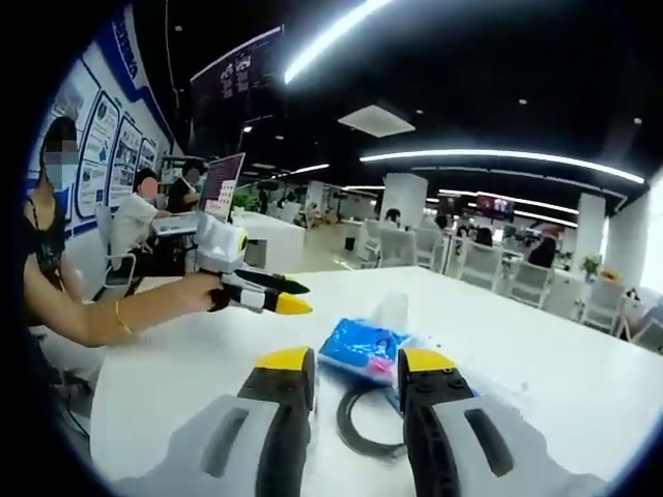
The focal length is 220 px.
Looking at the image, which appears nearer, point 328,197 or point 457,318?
point 457,318

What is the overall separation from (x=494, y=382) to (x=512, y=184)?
5.406 m

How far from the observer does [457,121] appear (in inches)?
110.86

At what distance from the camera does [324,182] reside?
5.212m

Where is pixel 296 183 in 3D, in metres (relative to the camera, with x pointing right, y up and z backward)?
(-1.451, 1.753, -5.322)

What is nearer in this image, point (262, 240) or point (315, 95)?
point (262, 240)

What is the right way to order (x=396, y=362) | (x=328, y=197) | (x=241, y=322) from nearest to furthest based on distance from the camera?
1. (x=396, y=362)
2. (x=241, y=322)
3. (x=328, y=197)

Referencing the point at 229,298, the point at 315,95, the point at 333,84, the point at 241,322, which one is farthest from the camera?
the point at 315,95

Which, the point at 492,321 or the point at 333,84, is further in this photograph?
the point at 333,84

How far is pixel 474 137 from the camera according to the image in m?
3.128

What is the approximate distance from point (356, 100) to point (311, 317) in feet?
11.531

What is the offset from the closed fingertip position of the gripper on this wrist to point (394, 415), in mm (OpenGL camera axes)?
(40, -151, -90)

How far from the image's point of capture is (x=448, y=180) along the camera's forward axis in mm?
4616

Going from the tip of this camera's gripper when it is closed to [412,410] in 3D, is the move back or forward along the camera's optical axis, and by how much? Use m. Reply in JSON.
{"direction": "back", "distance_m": 0.067}

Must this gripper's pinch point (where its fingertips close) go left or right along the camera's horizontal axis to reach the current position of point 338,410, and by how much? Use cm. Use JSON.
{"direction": "left", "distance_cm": 3.0}

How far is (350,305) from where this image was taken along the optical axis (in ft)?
1.792

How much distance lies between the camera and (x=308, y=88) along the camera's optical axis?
102.49 inches

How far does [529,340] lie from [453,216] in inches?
146.11

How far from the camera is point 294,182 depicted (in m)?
5.322

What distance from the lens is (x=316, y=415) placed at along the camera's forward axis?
20.7cm

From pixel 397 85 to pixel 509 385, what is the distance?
3.195 m

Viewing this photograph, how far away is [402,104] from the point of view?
2.745m

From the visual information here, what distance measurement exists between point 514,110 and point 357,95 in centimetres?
229.8

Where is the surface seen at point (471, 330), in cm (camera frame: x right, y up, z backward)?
(29.2, -19.5, -46.4)

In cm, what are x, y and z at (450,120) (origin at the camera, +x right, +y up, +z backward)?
(156.7, 214.0, -286.4)

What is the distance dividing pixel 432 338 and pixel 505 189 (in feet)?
17.139

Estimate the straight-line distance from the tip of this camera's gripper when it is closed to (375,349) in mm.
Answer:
156
